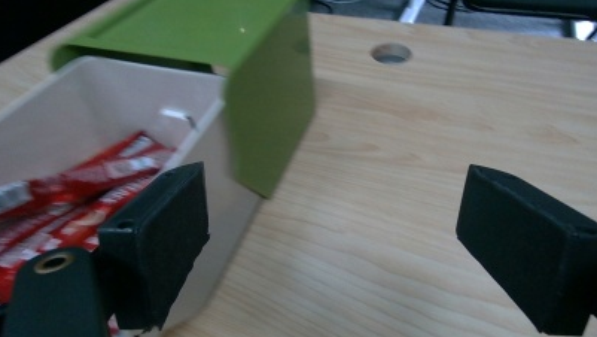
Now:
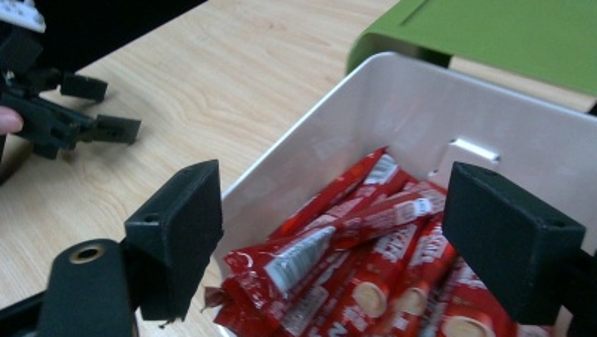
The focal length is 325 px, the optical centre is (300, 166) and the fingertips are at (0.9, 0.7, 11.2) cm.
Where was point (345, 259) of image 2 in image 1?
[76, 212]
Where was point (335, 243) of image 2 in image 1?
[44, 196]
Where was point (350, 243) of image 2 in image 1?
[68, 196]
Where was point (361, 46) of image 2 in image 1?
[63, 55]
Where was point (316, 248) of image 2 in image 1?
[6, 198]
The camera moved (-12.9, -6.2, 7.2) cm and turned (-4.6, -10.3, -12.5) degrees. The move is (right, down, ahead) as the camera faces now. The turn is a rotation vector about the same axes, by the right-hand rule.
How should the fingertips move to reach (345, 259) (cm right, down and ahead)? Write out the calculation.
In image 1: (76, 212)
Lens distortion: small
With the camera's turn undone = (76, 212) rotated by (4.6, 10.3, 12.5) degrees = (152, 144)
Shift in x = 152 − 345 = -193 px
Pixels from centre = 152 − 300 = -148 px
Depth = (focal length × move right − pixels from centre × move ahead) / shift = (325 × (-12.9) − (-148) × 7.2) / (-193) = (-4192.5 − (-1065.6)) / (-193) = -3126.9 / (-193) = 16.2 cm
Right of the camera = (x − centre x) × depth / focal length = (345 − 300) × 16.2 / 325 = 2.2 cm
Down from the camera = (y − centre y) × depth / focal length = (259 − 166) × 16.2 / 325 = 4.6 cm
Offset = (right, down, depth) − fingertips = (2.2, 4.6, 16.2) − (0.9, 0.7, 11.2) = (1.3, 3.9, 5.0) cm
Would the fingertips close on that exact spot? no
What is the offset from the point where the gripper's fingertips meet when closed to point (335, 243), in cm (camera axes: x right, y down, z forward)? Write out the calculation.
In image 1: (44, 196)
Lens distortion: small
With the camera's turn undone = (44, 196) rotated by (4.6, 10.3, 12.5) degrees = (129, 124)
Shift in x = 129 − 335 = -206 px
Pixels from centre = 129 − 300 = -171 px
Depth = (focal length × move right − pixels from centre × move ahead) / shift = (325 × (-12.9) − (-171) × 7.2) / (-206) = (-4192.5 − (-1231.2)) / (-206) = -2961.3 / (-206) = 14.4 cm
Right of the camera = (x − centre x) × depth / focal length = (335 − 300) × 14.4 / 325 = 1.6 cm
Down from the camera = (y − centre y) × depth / focal length = (243 − 166) × 14.4 / 325 = 3.4 cm
Offset = (right, down, depth) − fingertips = (1.6, 3.4, 14.4) − (0.9, 0.7, 11.2) = (0.7, 2.7, 3.2) cm
Would the fingertips close on that exact spot? no
